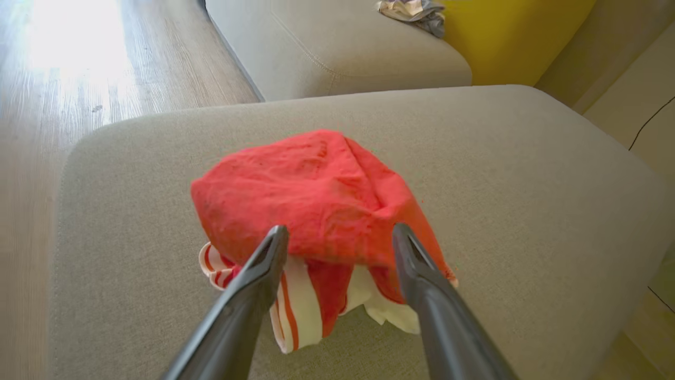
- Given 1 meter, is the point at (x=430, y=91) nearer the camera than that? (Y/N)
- Y
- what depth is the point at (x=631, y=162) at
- In camera coordinates, the point at (x=631, y=162) has a depth of 0.521 meters.
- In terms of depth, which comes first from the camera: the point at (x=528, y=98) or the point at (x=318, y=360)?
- Depth-wise, of the point at (x=528, y=98) and the point at (x=318, y=360), the nearer is the point at (x=318, y=360).
